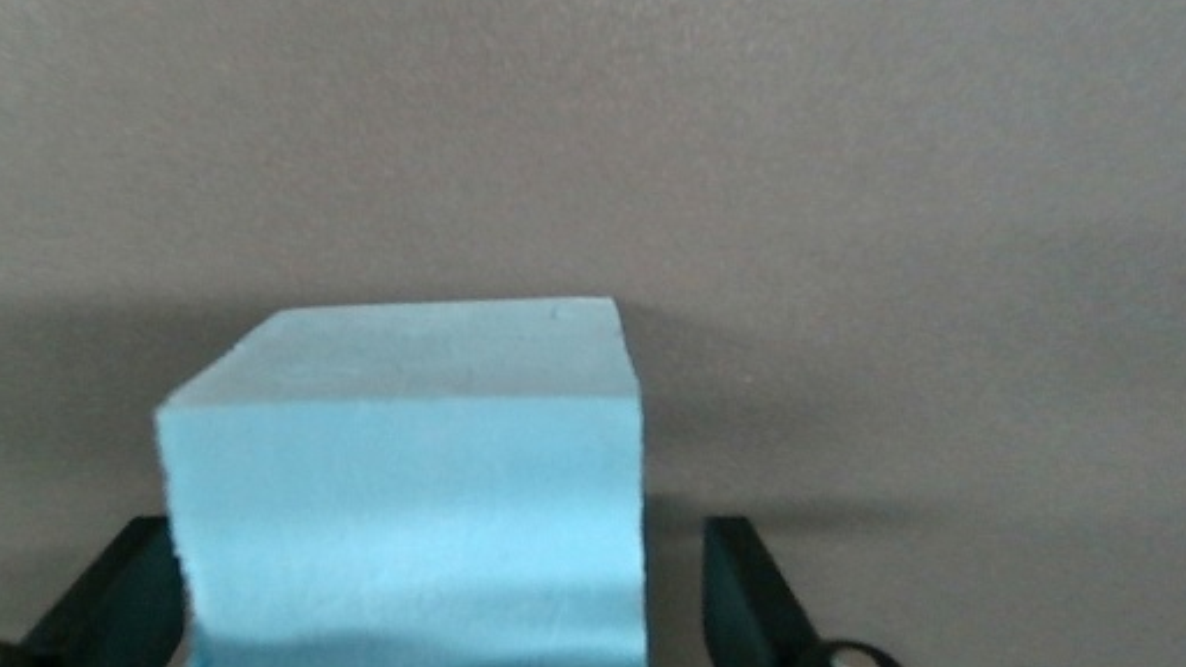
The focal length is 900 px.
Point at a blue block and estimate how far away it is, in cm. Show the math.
Location: (408, 482)
Endpoints: (178, 555), (639, 540)
Apparent size = sqrt((639 - 178)**2 + (555 - 540)**2) = 461 px
Actual size ~ 5.9 cm
Distance from the camera = focal length * actual size / apparent size = 900 * 5.9 / 461 = 11.5 cm
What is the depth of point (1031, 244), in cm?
16.1
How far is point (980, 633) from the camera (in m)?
0.170
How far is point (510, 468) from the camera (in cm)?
11.2
